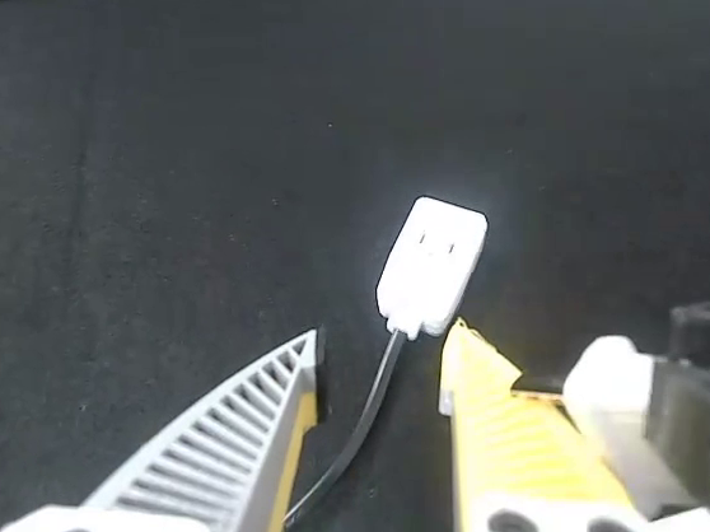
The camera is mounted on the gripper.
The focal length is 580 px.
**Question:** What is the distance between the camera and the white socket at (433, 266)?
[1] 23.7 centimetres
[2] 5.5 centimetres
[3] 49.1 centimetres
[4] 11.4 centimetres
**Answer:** [1] 23.7 centimetres

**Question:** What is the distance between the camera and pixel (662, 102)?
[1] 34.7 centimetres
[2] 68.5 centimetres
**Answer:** [1] 34.7 centimetres

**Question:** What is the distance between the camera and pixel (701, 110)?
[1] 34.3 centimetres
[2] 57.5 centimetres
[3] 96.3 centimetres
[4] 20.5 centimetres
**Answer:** [1] 34.3 centimetres

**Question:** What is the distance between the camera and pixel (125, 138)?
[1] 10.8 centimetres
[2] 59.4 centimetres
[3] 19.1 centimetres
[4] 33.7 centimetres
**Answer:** [4] 33.7 centimetres

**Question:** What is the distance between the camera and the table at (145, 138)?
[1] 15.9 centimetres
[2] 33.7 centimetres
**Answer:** [2] 33.7 centimetres

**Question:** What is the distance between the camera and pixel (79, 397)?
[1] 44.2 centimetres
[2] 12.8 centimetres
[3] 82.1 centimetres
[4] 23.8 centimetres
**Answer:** [4] 23.8 centimetres

